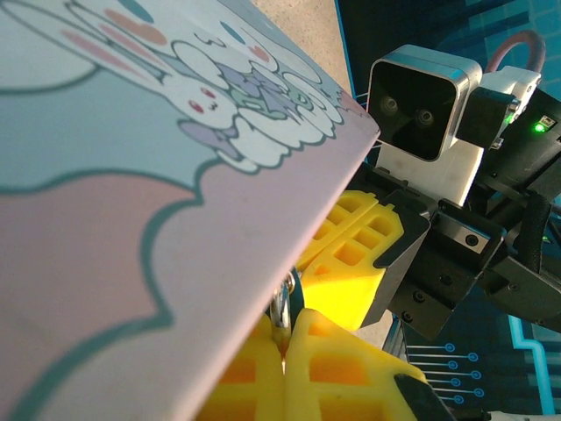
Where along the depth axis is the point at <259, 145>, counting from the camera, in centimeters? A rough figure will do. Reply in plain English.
The point at <259, 145> is at a depth of 8 centimeters.

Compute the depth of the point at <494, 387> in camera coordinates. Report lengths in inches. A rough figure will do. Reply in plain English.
The distance between the lens and the point at <494, 387> is 26 inches.

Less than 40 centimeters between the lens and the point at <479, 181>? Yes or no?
Yes.

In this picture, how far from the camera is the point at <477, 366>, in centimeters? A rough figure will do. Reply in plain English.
The z-distance from the camera to the point at <477, 366> is 66 centimeters.

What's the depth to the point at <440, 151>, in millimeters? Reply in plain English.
The point at <440, 151> is at a depth of 155 millimeters.

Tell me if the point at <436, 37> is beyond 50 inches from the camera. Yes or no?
No.

